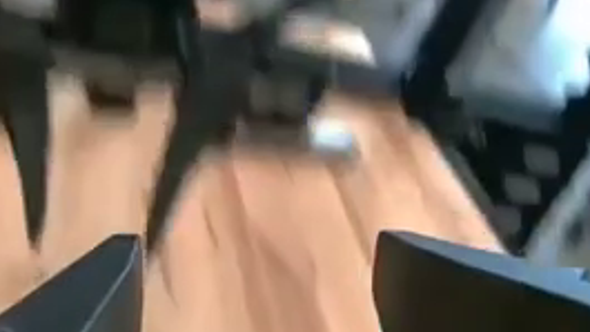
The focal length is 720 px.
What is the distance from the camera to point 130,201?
1.632 feet

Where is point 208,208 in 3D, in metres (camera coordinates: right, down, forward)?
(-0.065, 0.030, 0.524)

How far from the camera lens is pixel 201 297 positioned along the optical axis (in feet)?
1.471

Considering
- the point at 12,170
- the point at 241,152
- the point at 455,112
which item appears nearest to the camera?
the point at 12,170

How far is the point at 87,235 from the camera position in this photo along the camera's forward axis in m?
0.454

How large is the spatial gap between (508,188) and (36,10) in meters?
0.684

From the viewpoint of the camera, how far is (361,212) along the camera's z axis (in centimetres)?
59.9

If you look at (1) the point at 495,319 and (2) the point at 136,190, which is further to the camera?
(2) the point at 136,190

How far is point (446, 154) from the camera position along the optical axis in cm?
74.4

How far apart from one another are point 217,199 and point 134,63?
0.843ft

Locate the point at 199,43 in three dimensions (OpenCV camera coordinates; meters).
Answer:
(-0.041, -0.052, 0.303)

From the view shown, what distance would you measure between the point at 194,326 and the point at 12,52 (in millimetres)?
218

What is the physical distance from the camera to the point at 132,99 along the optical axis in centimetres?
31.8

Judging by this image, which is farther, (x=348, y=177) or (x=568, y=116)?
(x=568, y=116)

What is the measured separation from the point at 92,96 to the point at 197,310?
0.174 m

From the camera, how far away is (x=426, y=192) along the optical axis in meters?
0.663

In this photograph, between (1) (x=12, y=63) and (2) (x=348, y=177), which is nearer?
(1) (x=12, y=63)

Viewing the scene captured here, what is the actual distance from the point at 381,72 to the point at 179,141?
0.549m

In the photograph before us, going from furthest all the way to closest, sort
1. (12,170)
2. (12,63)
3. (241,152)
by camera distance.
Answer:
(241,152), (12,170), (12,63)

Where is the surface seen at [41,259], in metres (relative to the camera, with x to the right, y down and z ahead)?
(-0.154, 0.056, 0.422)

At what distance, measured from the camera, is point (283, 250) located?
20.37 inches

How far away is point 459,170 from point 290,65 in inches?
18.04

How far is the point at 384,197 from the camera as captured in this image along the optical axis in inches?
24.85
